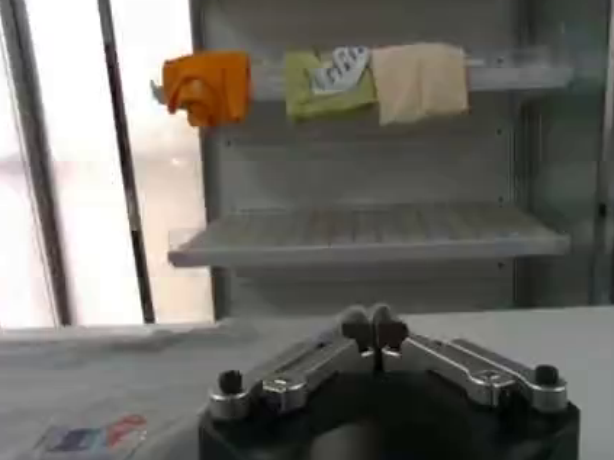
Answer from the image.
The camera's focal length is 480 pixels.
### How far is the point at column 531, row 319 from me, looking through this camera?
It's roughly 0.500 m from the lens.

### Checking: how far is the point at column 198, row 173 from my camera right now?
1.647 m.

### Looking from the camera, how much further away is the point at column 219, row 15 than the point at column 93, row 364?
Roughly 0.883 m.

